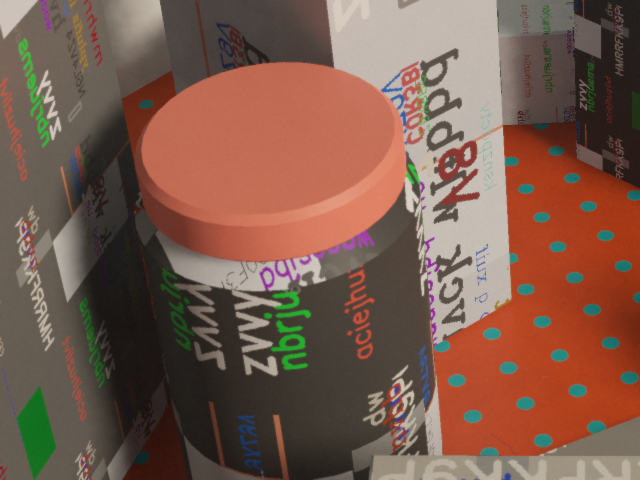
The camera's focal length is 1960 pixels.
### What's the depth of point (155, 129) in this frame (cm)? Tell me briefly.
Close to 50.4 centimetres.

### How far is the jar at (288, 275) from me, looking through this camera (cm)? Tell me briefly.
48.2 centimetres.

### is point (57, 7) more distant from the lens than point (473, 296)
No

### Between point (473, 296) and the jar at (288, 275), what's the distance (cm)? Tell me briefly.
That's roughly 13.9 centimetres.

